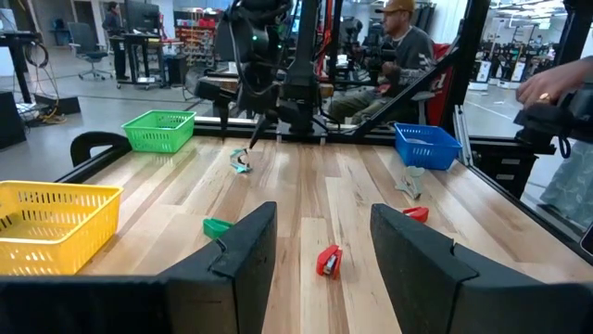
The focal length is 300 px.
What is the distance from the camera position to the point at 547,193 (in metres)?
2.071

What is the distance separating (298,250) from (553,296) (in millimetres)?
341

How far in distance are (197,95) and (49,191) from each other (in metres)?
0.247

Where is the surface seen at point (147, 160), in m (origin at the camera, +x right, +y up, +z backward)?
(-0.298, 0.018, -0.590)

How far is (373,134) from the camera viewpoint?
769 millimetres

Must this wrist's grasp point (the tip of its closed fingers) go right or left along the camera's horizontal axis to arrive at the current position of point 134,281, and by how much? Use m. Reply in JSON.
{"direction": "left", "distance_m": 0.030}

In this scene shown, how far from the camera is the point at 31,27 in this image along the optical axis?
347.9cm

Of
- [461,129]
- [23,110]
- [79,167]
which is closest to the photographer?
[79,167]

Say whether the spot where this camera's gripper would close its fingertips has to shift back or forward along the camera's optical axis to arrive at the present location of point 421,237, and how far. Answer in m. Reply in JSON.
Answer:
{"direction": "back", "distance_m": 0.033}

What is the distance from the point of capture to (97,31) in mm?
4057

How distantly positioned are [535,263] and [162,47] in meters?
4.180

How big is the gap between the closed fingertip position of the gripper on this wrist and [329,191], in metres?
0.411

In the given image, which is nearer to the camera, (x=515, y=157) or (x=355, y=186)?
(x=355, y=186)

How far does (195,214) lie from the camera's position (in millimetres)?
427

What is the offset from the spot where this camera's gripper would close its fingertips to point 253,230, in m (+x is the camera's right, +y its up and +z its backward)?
(-0.022, 0.003, 0.028)

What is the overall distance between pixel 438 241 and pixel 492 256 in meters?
0.379

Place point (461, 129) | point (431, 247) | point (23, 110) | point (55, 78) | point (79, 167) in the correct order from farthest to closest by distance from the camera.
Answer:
point (55, 78), point (23, 110), point (461, 129), point (79, 167), point (431, 247)

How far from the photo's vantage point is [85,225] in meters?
0.306

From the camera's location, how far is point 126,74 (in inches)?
160.12

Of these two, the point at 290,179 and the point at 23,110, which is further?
the point at 23,110

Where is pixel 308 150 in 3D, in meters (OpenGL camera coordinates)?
(0.022, 0.045, -0.696)

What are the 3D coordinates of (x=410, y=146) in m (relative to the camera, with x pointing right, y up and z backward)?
(0.232, 0.050, -0.621)

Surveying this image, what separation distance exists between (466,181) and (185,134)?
0.602 metres

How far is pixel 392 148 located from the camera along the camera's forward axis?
2.435 feet

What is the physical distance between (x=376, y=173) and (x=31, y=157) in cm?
295.5

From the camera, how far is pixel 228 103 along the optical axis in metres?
0.522

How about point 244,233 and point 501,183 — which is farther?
point 501,183
